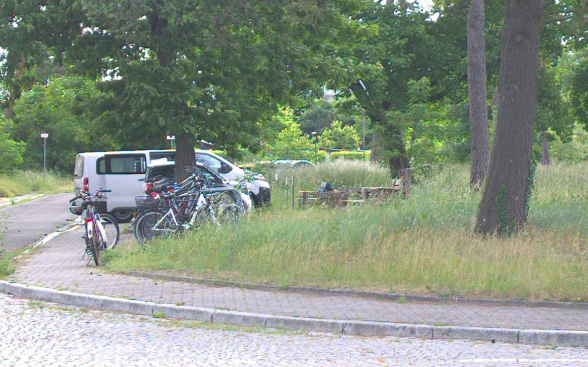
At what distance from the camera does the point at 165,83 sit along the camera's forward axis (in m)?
36.7

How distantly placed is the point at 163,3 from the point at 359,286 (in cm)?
395

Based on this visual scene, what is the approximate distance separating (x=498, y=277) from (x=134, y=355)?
19.1 ft

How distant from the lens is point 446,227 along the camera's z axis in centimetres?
2481

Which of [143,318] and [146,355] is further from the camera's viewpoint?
[143,318]

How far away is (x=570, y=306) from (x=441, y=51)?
142 feet

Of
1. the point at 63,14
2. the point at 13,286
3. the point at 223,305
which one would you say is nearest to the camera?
the point at 223,305

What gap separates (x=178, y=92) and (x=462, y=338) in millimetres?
21375

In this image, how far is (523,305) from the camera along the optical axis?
1702 centimetres

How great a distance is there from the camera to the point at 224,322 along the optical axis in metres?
17.4

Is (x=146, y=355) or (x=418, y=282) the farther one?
(x=418, y=282)

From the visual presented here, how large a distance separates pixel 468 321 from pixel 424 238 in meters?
6.12

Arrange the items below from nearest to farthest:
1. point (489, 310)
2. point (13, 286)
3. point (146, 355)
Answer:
1. point (146, 355)
2. point (489, 310)
3. point (13, 286)

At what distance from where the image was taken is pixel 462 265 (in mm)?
18499

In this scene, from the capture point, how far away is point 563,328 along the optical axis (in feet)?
51.1

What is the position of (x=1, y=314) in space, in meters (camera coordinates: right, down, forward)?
(-3.00, 1.34, 18.10)

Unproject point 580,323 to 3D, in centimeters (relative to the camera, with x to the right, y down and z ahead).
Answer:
(259, 126, 1593)

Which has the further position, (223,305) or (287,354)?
(223,305)

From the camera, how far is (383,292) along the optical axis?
18.3m

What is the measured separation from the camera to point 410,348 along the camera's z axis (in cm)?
1448

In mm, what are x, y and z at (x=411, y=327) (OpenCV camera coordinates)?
(1059, 1291, 15863)

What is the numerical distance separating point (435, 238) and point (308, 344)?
299 inches

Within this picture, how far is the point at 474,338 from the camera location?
15.4 meters
